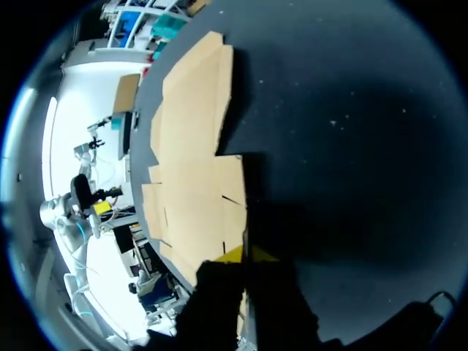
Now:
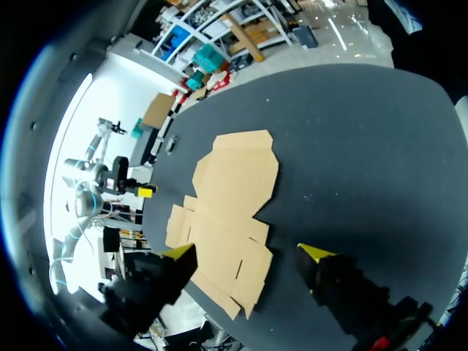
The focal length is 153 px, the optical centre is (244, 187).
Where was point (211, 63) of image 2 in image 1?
[172, 29]
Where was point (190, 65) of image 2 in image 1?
[152, 40]
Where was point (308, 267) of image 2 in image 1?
on the gripper
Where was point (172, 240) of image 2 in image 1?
[155, 229]
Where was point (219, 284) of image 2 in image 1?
hidden
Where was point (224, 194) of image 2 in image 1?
[181, 149]
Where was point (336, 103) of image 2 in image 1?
out of view
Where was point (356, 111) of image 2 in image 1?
out of view
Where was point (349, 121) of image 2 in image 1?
out of view
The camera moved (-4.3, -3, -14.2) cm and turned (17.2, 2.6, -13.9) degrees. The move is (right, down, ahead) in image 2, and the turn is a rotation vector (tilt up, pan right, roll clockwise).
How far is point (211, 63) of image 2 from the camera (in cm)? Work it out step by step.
Same point in image 1: (172, 29)
Lens distortion: too large to triangulate
Depth ≈ 185.3 cm
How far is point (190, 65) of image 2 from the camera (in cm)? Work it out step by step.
Same point in image 1: (152, 40)
Lens distortion: too large to triangulate
Depth ≈ 239.3 cm
